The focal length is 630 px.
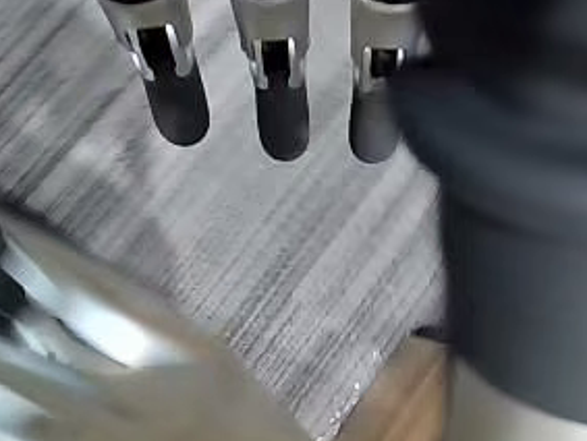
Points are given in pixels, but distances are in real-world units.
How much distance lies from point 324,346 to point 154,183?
204mm

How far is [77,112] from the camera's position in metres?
0.504

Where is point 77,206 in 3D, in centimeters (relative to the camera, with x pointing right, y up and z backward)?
(-16.2, 0.9, -50.2)

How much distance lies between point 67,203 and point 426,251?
31.9 cm

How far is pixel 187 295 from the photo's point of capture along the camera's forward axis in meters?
0.527

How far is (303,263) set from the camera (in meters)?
0.560

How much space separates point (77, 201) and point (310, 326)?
0.708ft

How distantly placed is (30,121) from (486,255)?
48.6 centimetres

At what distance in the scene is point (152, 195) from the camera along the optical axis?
52.0 centimetres

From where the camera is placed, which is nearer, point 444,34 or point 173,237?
point 444,34

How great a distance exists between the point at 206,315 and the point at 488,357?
479 millimetres

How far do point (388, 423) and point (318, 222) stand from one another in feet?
0.678

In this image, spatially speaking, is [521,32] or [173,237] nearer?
[521,32]

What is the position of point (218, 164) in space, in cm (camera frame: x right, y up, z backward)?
(-6.0, 4.5, -53.8)

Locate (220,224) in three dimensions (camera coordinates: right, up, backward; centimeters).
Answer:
(-5.9, -0.5, -53.7)

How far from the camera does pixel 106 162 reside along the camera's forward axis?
510 mm

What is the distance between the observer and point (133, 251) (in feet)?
1.686

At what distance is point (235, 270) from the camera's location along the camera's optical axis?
0.540m

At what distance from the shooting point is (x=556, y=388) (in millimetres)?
63

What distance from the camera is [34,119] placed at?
49.5 cm
